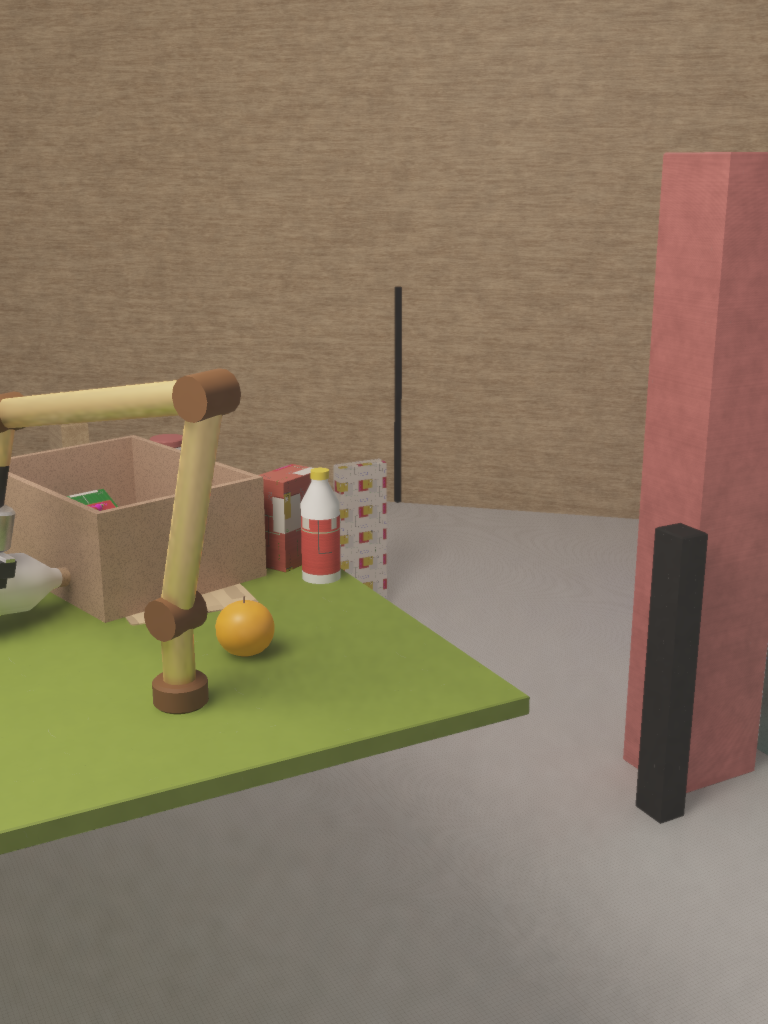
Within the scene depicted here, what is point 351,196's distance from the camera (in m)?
4.961

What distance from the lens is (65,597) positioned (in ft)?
5.950

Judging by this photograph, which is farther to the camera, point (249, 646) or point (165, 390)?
point (249, 646)

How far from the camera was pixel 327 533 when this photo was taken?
73.55 inches

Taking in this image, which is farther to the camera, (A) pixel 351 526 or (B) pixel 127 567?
(A) pixel 351 526

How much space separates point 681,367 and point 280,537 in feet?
3.842

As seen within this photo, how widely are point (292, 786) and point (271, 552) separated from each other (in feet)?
3.795

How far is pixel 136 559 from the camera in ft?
5.715

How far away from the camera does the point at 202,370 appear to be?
5360 millimetres

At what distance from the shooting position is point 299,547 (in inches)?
77.21

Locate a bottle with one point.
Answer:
(320, 531)

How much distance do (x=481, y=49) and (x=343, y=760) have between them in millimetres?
3953

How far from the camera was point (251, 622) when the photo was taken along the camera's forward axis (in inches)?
62.26

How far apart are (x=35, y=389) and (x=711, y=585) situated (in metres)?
3.857

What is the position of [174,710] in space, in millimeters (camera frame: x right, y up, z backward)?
(-262, -248, -1444)

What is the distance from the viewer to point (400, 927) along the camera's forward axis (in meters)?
2.388

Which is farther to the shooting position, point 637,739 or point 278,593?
point 637,739

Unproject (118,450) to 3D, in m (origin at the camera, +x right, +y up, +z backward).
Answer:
(-0.488, 0.113, -2.126)
